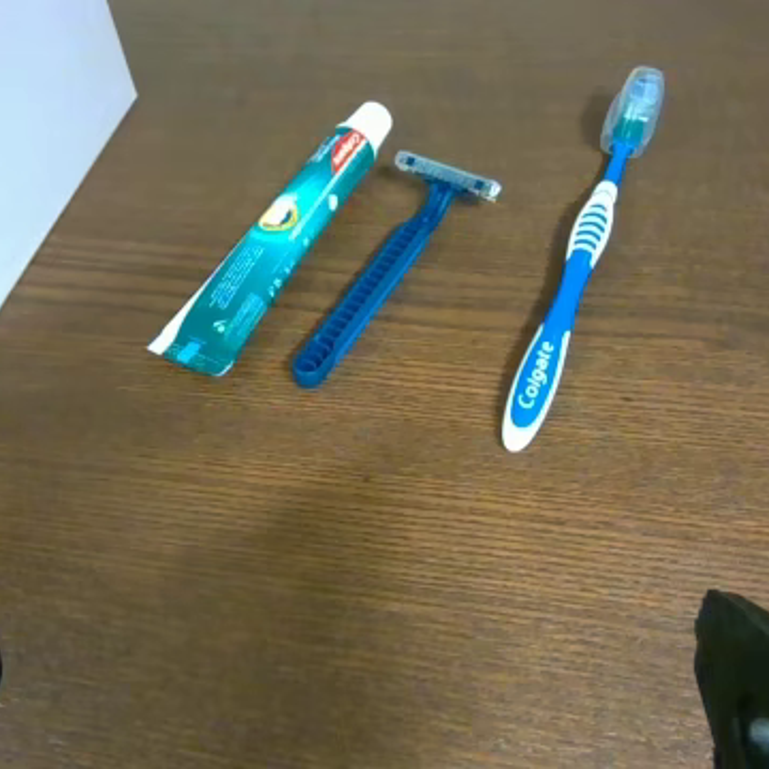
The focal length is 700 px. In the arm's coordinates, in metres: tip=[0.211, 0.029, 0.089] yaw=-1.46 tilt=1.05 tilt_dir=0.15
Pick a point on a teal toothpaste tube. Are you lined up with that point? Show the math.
Teal toothpaste tube: at (203, 334)
Spot straight below the gripper: (355, 748)
Error right in the image ≈ -0.052 m
Error up in the image ≈ 0.131 m
Image right, in the arm's axes = (cos(yaw), sin(yaw)) = (cos(-1.46), sin(-1.46)) = (0.111, -0.994)
Image up, in the arm's axes = (-sin(yaw), cos(yaw)) = (0.994, 0.111)
Move = error right × image right + error up × image up = -0.052 × (0.111, -0.994) + 0.131 × (0.994, 0.111) = (0.124, 0.066) m
Target = tip + move = (0.211, 0.029) + (0.124, 0.066) = (0.335, 0.095) m
Distance to move = √(0.124² + 0.066²) = 0.140 m
Lined up (within 0.02 m)? 0.140 ≥ 0.02, so no
